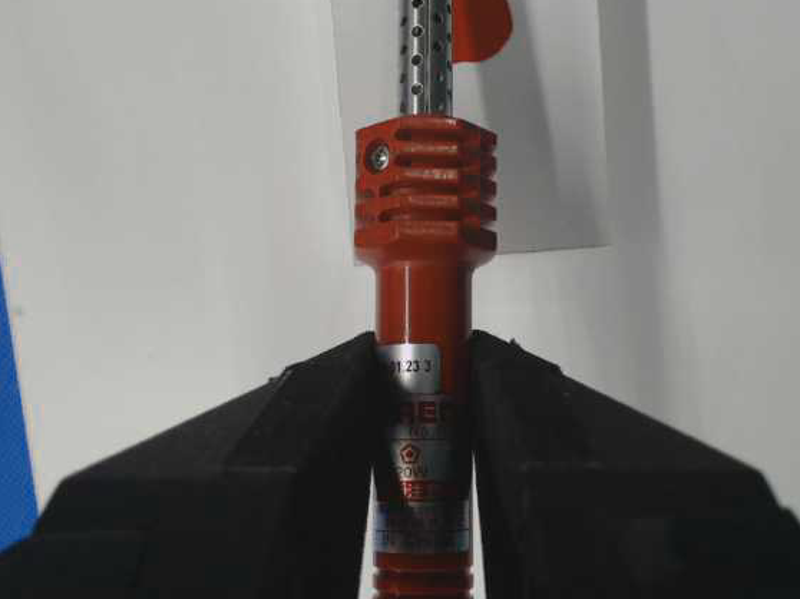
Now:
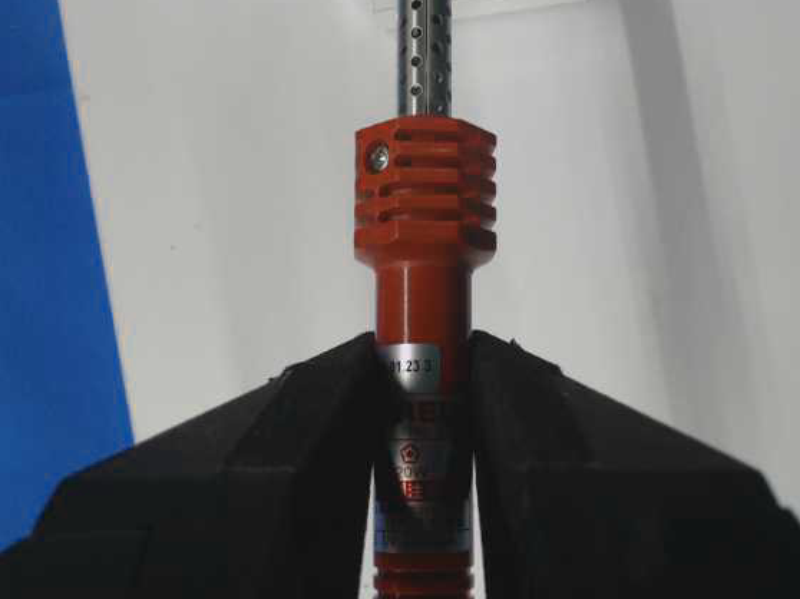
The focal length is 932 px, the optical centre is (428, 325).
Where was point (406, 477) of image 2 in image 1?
moved
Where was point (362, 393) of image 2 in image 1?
on the gripper
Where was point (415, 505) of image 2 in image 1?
moved
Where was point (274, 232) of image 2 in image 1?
hidden
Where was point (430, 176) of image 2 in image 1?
moved
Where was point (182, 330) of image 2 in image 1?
hidden
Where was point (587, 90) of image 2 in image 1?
[613, 340]
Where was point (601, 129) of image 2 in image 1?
[626, 384]
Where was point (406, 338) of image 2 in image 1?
moved
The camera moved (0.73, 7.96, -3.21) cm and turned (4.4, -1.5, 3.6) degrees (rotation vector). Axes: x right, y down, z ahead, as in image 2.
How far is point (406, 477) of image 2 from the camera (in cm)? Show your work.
Match in image 1: it moved, so can't triangulate
Estimated depth ≈ 14.5 cm
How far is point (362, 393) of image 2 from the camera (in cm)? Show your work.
Match in image 1: it moves with the camera, so can't triangulate
Estimated depth ≈ 13.0 cm
